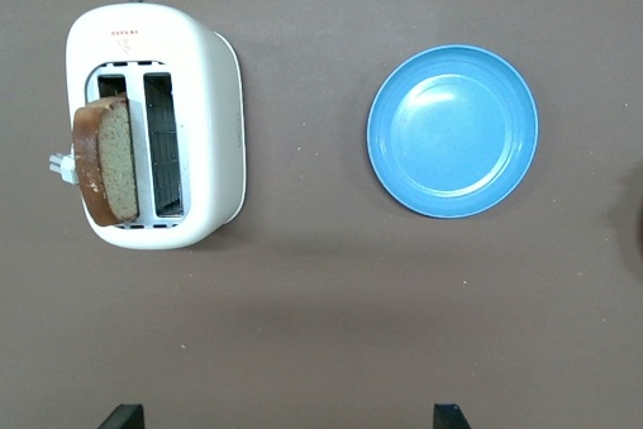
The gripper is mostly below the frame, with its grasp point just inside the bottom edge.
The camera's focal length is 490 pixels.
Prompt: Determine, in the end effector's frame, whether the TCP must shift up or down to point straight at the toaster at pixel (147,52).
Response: up

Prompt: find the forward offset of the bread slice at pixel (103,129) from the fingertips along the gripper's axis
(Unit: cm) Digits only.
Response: 23.2

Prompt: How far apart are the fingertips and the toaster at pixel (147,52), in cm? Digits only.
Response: 36.6

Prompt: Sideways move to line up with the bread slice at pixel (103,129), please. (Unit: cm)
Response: left by 16.2

